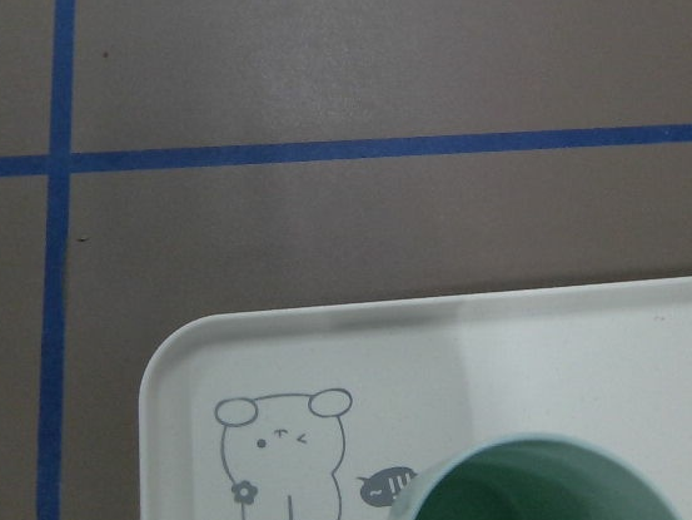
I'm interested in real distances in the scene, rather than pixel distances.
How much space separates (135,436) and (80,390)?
3.2 cm

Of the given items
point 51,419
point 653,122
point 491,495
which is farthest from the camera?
point 653,122

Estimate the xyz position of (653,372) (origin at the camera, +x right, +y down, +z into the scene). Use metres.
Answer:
(0.146, 0.053, 0.274)

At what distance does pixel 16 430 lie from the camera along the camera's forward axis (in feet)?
0.81

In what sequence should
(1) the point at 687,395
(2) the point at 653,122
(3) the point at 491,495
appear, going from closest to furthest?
(3) the point at 491,495
(1) the point at 687,395
(2) the point at 653,122

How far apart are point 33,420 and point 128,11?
20.3 centimetres

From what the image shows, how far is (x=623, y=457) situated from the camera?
10.42 inches

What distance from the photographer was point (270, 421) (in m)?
0.25

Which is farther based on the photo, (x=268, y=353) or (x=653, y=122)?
(x=653, y=122)

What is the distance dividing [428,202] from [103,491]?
0.20 m

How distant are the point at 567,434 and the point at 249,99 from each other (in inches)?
8.69

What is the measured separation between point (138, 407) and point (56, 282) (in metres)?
0.07

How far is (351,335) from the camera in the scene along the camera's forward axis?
0.27 metres

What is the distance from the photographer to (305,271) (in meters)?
0.27

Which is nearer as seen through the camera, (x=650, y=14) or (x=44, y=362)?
(x=44, y=362)

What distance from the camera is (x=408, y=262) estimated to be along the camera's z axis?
0.915 ft

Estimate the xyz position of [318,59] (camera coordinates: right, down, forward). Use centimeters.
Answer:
(-1.4, -10.4, 29.8)

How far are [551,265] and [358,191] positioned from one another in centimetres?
10.1

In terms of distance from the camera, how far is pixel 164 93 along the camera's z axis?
0.29 m

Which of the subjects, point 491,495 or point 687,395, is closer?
point 491,495

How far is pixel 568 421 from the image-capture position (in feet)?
0.87

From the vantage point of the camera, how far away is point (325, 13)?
0.997ft

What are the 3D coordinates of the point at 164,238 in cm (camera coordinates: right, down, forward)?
(-8.5, -1.0, 27.1)
